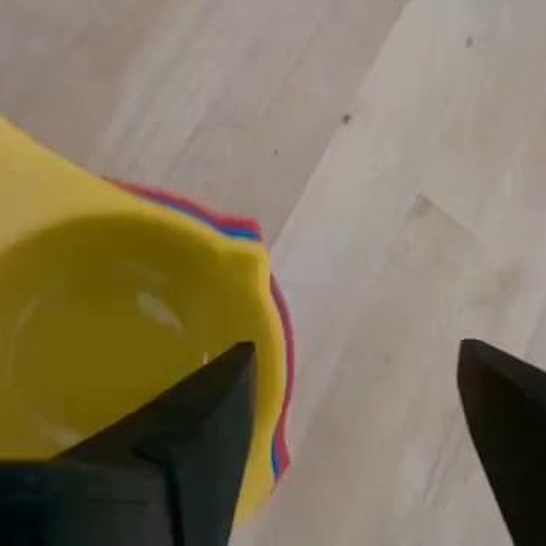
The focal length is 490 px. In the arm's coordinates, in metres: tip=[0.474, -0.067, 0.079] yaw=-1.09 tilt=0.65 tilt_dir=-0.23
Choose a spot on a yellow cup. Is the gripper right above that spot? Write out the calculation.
Yellow cup: at (55, 290)
Going straight down, the gripper lands at: (243, 349)
Offset right in the image ≈ -0.061 m
Offset up in the image ≈ 0.016 m
Image right, in the arm's axes = (cos(yaw), sin(yaw)) = (cos(-1.09), sin(-1.09)) = (0.462, -0.887)
Image up, in the arm's axes = (-sin(yaw), cos(yaw)) = (0.887, 0.462)
Move = offset right · image right + offset up · image up = -0.061 · (0.462, -0.887) + 0.016 · (0.887, 0.462) = (-0.014, 0.061) m
New position = tip + move = (0.474, -0.067) + (-0.014, 0.061) = (0.460, -0.006) m
Length of the move = √((-0.014)² + 0.061²) = 0.063 m
Lined up (within 0.02 m)? 0.063 ≥ 0.02, so no
